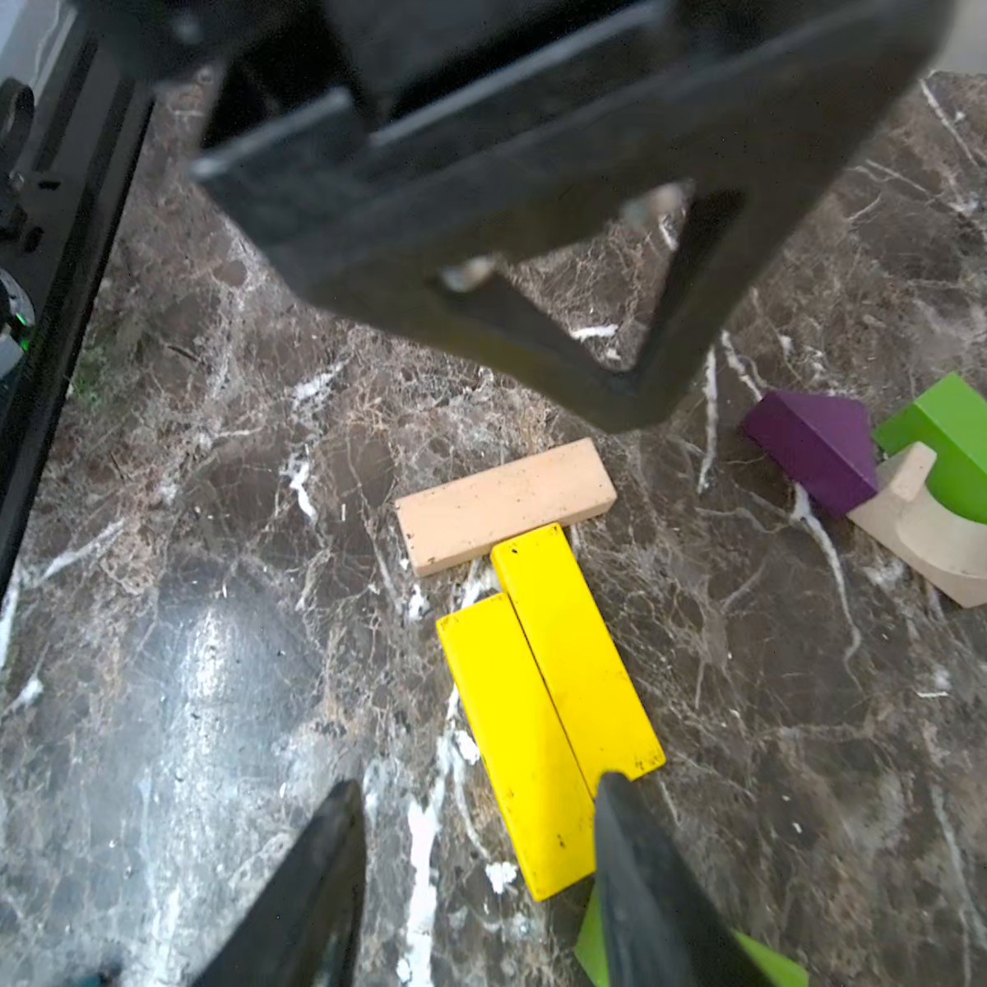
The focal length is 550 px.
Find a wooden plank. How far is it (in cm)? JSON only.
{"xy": [456, 519], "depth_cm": 22.2}
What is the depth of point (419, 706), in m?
0.209
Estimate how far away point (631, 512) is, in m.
0.245
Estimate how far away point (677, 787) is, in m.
0.204
